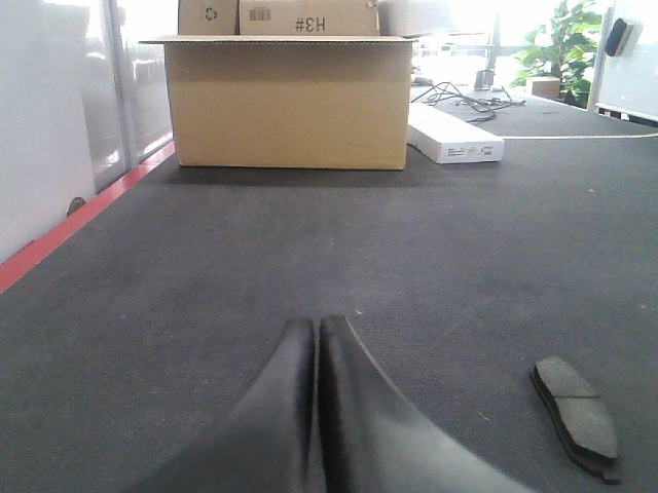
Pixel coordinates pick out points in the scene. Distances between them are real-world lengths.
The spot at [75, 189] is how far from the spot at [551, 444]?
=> That's roughly 0.773 m.
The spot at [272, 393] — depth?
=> The camera is 0.085 m from the spot at [272, 393].
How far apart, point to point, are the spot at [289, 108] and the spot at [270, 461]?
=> roughly 0.934 m
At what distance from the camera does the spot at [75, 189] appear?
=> It's 0.840 m away.
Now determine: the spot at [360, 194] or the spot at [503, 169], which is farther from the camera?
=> The spot at [503, 169] sits farther back.
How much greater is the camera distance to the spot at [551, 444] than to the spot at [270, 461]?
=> 0.269 m more distance.
